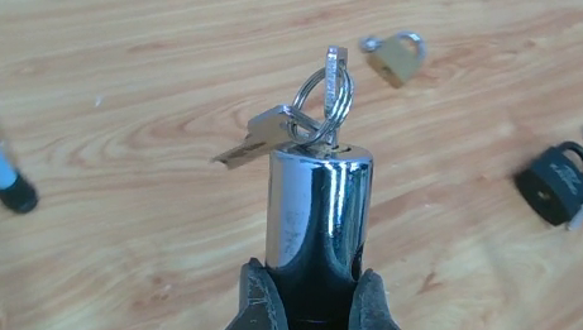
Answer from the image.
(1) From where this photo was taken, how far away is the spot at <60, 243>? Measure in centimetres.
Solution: Roughly 33.5 centimetres.
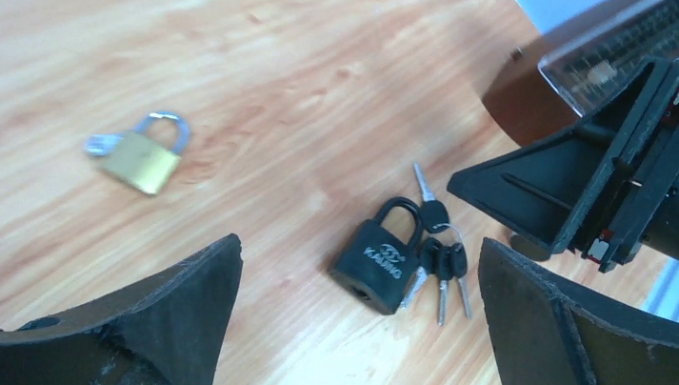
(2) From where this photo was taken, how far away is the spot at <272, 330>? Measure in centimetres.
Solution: Roughly 28.0 centimetres.
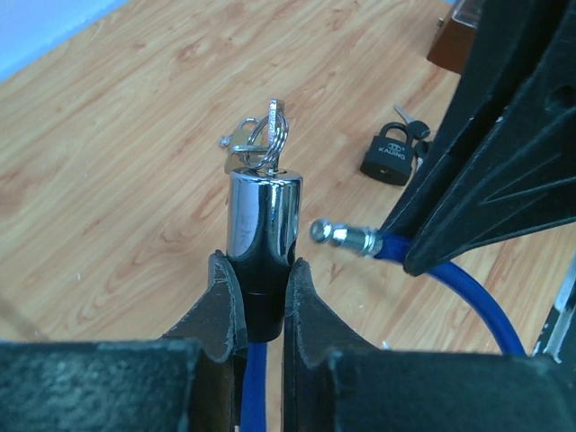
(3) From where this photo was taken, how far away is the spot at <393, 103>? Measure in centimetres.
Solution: Roughly 53.5 centimetres.
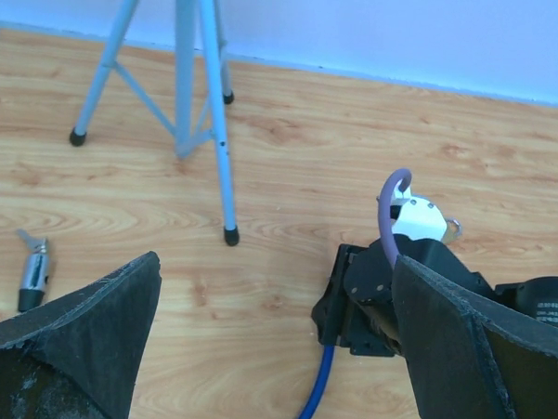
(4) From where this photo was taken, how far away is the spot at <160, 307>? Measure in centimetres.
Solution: Roughly 44.9 centimetres.
